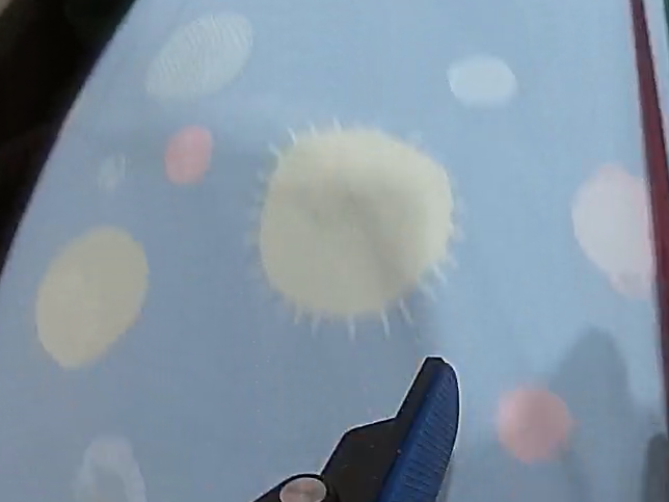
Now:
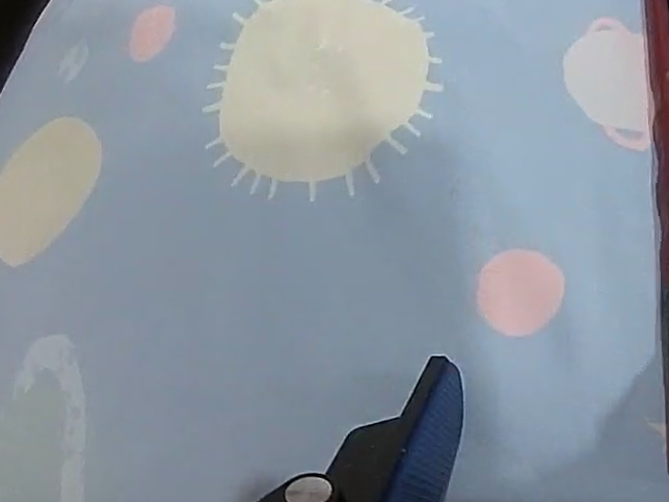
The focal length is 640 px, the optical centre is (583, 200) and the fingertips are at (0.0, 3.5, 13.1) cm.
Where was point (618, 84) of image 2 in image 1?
[622, 233]
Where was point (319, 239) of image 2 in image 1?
[356, 373]
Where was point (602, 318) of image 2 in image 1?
[604, 452]
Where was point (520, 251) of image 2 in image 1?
[534, 390]
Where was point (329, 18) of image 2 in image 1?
[359, 157]
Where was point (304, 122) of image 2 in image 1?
[340, 258]
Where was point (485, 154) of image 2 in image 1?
[503, 298]
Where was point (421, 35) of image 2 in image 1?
[444, 179]
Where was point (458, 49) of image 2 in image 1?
[477, 192]
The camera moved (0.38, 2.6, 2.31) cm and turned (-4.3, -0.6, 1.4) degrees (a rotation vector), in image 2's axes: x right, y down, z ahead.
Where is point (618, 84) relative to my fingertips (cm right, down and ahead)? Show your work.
Same point in image 1: (622, 233)
Lens distortion: small
With the camera's turn undone = (622, 233) rotated by (4.3, 0.6, -1.4) degrees = (629, 184)
Shift in y = 184 - 84 = 100 px
Pixels from centre = 184 - 200 = -16 px
Depth = (focal length · move down - pixels from centre · move ahead) / shift = (640 · 2.6 - (-16) · 2.31) / 100 = (1664 - (-36.96)) / 100 = 1700.96 / 100 = 17.0 cm
Right of the camera = (x - centre x) · depth / focal length = (618 - 583) · 17.0 / 640 = 0.9 cm
Down from the camera = (y - centre y) · depth / focal length = (84 - 200) · 17.0 / 640 = -3.1 cm
From the fingertips = (right, down, depth) - fingertips = (0.9, -3.1, 17.0) - (0.0, 3.5, 13.1) = (0.9, -6.6, 3.9) cm
Between the fingers? no
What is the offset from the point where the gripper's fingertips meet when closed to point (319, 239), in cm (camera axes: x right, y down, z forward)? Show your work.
Same point in image 1: (356, 373)
Lens distortion: too large to triangulate
Depth by eye ≈ 13.8 cm
Right of the camera ≈ -6.1 cm
Down from the camera ≈ 0.9 cm
From the fingertips = (right, down, depth) - fingertips = (-6.1, 0.9, 13.8) - (0.0, 3.5, 13.1) = (-6.1, -2.6, 0.7) cm
Between the fingers? no
